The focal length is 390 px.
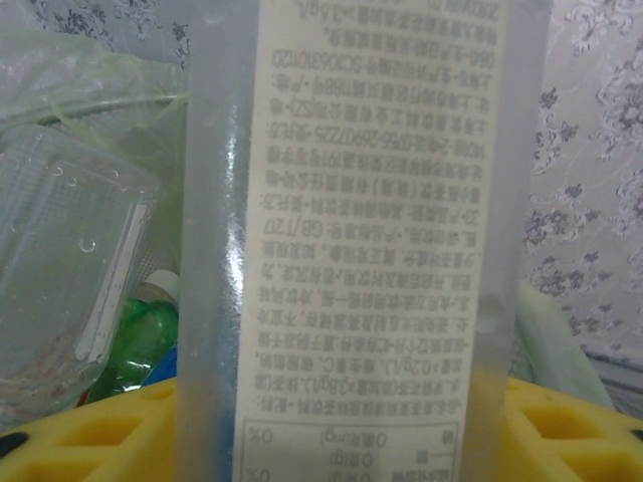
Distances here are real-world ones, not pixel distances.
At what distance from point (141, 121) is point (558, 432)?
205 mm

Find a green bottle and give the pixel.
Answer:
(142, 342)

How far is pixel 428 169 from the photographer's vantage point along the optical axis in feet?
0.188

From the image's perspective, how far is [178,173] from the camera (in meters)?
0.222

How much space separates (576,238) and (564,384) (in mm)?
261

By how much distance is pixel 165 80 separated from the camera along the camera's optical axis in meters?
0.189

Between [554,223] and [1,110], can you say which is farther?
[554,223]

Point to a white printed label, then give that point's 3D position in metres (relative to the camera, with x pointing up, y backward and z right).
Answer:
(362, 242), at (0.000, -0.057, 0.006)

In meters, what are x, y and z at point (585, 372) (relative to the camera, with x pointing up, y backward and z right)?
(-0.042, -0.125, 0.084)

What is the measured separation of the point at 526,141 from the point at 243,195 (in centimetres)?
4.4

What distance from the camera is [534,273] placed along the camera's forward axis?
385mm

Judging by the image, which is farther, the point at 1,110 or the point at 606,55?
the point at 606,55

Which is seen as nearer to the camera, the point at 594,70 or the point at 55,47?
the point at 55,47

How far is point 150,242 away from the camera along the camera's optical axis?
9.83 inches

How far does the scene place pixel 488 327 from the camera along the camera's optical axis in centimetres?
6.2

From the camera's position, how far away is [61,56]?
0.175m

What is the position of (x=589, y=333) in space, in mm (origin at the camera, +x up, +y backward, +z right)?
(-105, -440, 302)

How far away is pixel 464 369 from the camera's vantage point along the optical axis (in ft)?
0.201

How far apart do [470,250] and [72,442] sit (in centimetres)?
7.3
